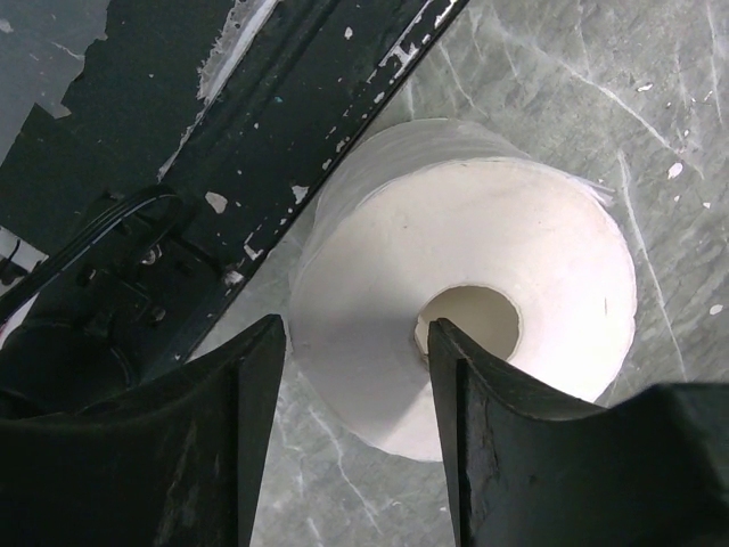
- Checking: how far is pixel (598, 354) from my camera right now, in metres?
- ~0.145 m
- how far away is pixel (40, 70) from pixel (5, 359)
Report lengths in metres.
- ~0.130 m
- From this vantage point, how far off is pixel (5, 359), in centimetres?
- ~20.0 cm
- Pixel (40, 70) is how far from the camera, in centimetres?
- ~19.6 cm
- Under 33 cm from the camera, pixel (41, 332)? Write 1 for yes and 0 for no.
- 1
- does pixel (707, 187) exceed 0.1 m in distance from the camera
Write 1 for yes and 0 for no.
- 1
